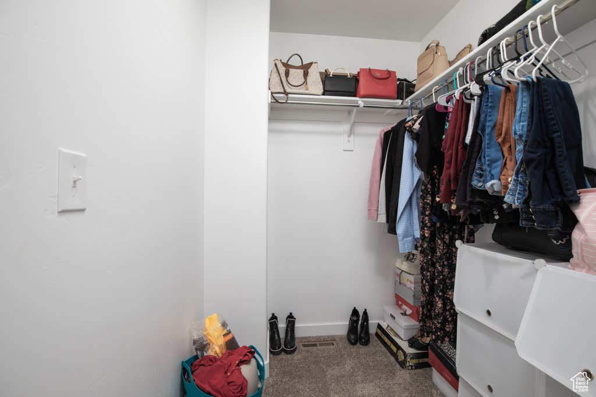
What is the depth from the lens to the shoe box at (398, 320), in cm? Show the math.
Edges: (383, 308), (415, 334)
Physical span parallel to the image plane ~ 31.2 cm
Span in the image = sqrt((415 - 383)**2 + (334 - 308)**2) = 41 px
Focal length ~ 250 px
Distance = focal length * physical span / span in the image = 250 * 31.2 / 41 = 190.2 cm
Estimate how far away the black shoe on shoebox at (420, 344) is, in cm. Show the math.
Edges: (408, 340), (428, 349)
Physical span parallel to the image plane ~ 14.8 cm
Span in the image = sqrt((428 - 408)**2 + (349 - 340)**2) = 22 px
Distance = focal length * physical span / span in the image = 250 * 14.8 / 22 = 168.2 cm
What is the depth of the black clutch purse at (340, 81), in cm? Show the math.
Edges: (324, 81), (357, 81)
Physical span parallel to the image plane ~ 24.2 cm
Span in the image = 357 - 324 = 33 px
Distance = focal length * physical span / span in the image = 250 * 24.2 / 33 = 183.3 cm
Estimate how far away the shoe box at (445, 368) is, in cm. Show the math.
Edges: (440, 344), (448, 396)
Physical span parallel to the image plane ~ 30.8 cm
Span in the image = sqrt((448 - 440)**2 + (396 - 344)**2) = 53 px
Distance = focal length * physical span / span in the image = 250 * 30.8 / 53 = 145.3 cm
